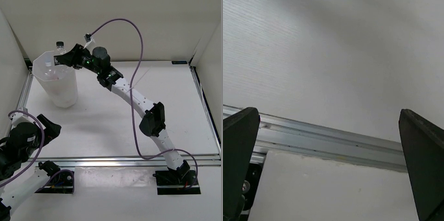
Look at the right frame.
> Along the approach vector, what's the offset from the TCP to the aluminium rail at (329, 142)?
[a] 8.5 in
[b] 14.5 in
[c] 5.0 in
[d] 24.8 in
[c]
